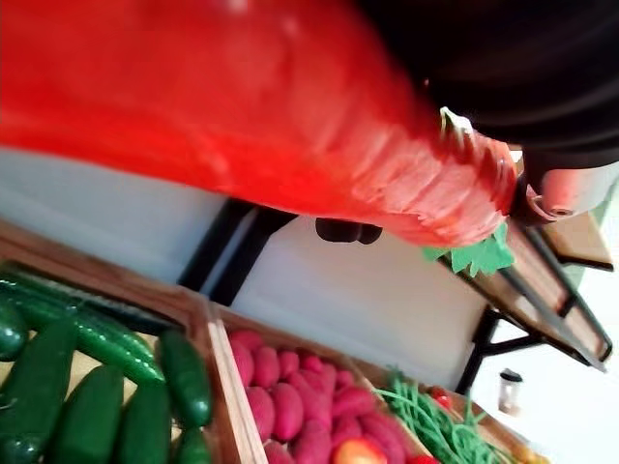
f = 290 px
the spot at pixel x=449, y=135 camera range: 90 millimetres
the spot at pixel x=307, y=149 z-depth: 70 millimetres
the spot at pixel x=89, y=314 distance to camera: 323 millimetres
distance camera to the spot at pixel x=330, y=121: 68 millimetres
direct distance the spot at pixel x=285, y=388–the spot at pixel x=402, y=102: 406 millimetres
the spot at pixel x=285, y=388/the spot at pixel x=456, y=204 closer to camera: the spot at pixel x=456, y=204
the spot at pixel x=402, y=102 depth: 75 millimetres
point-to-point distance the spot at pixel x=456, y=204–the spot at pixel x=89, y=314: 383 millimetres
